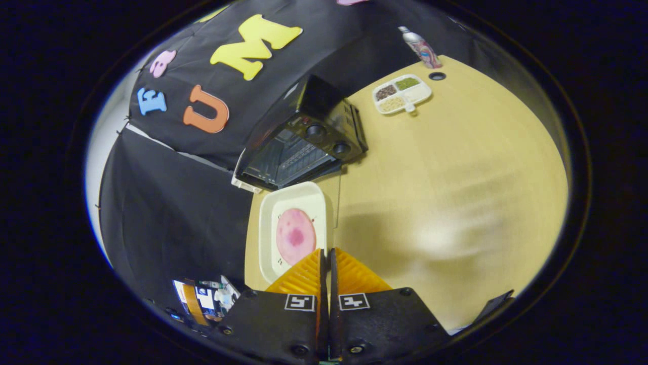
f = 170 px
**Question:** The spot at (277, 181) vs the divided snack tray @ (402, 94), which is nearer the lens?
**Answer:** Looks like the divided snack tray @ (402, 94).

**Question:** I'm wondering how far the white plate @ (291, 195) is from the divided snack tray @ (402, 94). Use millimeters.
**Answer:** ~389mm

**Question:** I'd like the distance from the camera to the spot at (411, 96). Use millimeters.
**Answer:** Close to 297mm.

